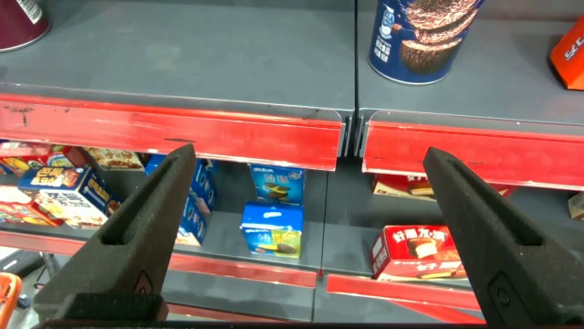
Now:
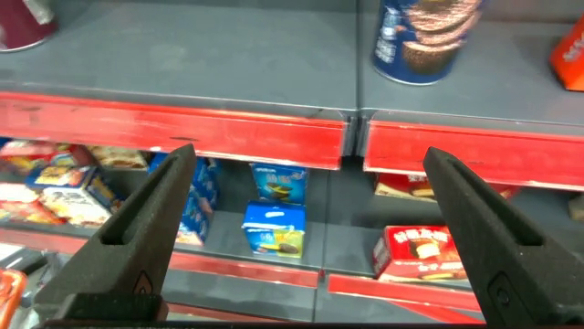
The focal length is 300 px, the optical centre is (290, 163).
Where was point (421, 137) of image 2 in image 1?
[419, 137]
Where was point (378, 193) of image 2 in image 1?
[376, 192]
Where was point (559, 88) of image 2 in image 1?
[559, 87]
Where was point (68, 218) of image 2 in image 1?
[65, 220]
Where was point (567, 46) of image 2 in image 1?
[568, 44]
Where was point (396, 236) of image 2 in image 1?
[395, 235]
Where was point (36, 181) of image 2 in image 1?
[32, 182]
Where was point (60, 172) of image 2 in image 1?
[56, 173]
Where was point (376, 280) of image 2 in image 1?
[374, 279]
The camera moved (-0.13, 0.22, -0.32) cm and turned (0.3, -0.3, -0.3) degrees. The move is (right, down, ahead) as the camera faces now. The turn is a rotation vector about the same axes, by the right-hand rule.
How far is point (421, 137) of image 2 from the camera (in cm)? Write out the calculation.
Same point in image 1: (419, 137)
Lens distortion: small
Corrected for the turn = (419, 137) rotated by (-0.3, 0.3, 0.3) degrees = (421, 139)
Disparity in y = 139 - 137 = 2 px, too small to triangulate
Depth by eye ≈ 21.6 cm
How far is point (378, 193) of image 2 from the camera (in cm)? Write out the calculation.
Same point in image 1: (376, 192)
Lens distortion: small
Corrected for the turn = (376, 192) rotated by (-0.3, 0.3, 0.3) degrees = (378, 194)
Disparity in y = 194 - 193 = 1 px, too small to triangulate
Depth by eye ≈ 61.9 cm
